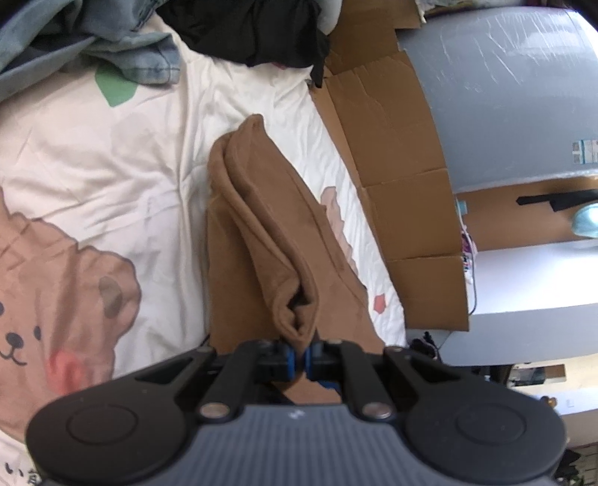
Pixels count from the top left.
1. What's the distance between the point at column 415, row 384 and the point at column 206, row 123?
A: 26.0 inches
B: 52.6 inches
C: 106.3 inches
D: 12.9 inches
D
2. What's the distance between the point at column 63, row 302 and the point at column 441, row 402?
A: 5.3 inches
B: 9.4 inches
B
3. What's the distance between the point at column 465, row 178 and the point at column 84, row 334?
A: 31.9 inches
B: 68.2 inches
C: 145.5 inches
D: 15.0 inches
A
4. Tell me the distance from the viewpoint to the point at column 441, row 402.
A: 6.6 inches
B: 11.0 inches
C: 3.9 inches
D: 2.3 inches
D
5. Given the point at column 84, row 334 and the point at column 327, row 331, return the one farther from the camera.
A: the point at column 84, row 334
B: the point at column 327, row 331
B
6. Has the point at column 465, row 178 got more than 58 inches of space between it and the camera?
A: No
B: Yes
A
